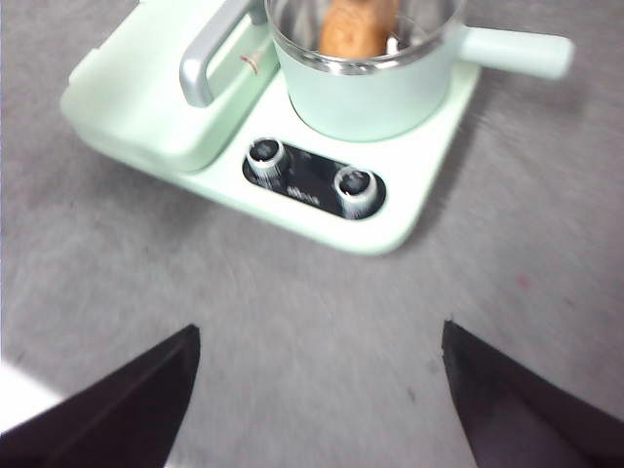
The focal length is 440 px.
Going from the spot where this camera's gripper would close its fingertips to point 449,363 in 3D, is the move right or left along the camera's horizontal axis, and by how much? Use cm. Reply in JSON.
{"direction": "right", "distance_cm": 3.3}

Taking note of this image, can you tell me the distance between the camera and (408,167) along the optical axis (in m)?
0.373

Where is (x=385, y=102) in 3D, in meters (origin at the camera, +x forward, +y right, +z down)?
(0.347, 0.052, -0.102)

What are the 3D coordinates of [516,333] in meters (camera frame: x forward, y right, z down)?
(0.353, 0.157, 0.081)

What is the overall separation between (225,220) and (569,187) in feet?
1.066

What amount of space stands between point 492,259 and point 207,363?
261mm

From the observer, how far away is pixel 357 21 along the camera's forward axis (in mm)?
351

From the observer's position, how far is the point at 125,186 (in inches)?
18.55

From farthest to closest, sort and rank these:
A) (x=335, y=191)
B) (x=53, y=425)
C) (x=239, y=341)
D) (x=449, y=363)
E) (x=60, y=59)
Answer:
(x=60, y=59) → (x=239, y=341) → (x=335, y=191) → (x=449, y=363) → (x=53, y=425)

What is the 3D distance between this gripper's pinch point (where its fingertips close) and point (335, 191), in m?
0.241

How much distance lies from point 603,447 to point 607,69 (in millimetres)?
510

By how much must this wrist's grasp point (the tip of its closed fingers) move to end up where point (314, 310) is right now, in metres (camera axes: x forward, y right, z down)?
(0.260, -0.006, 0.039)

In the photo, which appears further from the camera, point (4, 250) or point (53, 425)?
point (4, 250)

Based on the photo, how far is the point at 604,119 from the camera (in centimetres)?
43.2

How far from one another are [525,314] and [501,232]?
7.5 centimetres

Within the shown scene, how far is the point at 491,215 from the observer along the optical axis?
402mm

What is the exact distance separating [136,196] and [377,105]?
0.271 m

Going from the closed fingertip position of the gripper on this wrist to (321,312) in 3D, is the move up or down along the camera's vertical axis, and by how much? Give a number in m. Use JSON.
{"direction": "down", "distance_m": 0.040}

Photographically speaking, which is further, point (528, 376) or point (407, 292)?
point (407, 292)

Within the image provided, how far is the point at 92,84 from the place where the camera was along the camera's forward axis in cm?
41.7

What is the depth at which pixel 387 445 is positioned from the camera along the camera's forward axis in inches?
12.95

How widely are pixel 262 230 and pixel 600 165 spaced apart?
322 millimetres

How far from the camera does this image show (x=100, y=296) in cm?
41.6

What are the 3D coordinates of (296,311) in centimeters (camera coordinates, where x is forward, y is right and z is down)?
(38.5, -2.0, 6.9)

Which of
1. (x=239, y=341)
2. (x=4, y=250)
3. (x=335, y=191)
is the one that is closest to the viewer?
(x=335, y=191)

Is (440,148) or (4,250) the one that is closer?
(440,148)

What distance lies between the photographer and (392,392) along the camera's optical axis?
34.5 cm
